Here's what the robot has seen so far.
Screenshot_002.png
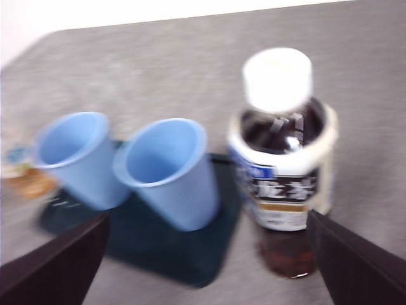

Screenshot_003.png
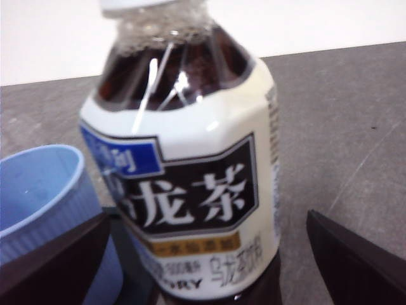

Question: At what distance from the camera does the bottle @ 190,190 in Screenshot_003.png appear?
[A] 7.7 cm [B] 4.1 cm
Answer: A

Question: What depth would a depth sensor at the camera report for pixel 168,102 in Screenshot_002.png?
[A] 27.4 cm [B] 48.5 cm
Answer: B

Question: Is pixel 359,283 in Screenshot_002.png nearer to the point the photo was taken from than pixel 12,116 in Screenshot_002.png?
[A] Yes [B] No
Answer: A

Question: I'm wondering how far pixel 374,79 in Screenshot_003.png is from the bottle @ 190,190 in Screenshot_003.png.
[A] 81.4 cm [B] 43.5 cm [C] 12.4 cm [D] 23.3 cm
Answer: B

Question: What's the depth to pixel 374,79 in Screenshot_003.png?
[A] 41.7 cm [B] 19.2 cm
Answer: A

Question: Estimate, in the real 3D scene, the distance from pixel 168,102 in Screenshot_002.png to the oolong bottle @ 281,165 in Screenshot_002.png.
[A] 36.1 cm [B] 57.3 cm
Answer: A

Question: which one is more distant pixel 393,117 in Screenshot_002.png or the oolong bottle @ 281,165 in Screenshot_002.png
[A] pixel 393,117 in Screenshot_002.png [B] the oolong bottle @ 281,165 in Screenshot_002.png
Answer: A

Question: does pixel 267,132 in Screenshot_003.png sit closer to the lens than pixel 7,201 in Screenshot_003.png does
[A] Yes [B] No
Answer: A

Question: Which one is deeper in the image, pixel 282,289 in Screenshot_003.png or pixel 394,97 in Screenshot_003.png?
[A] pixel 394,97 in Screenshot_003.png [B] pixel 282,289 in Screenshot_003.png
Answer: A

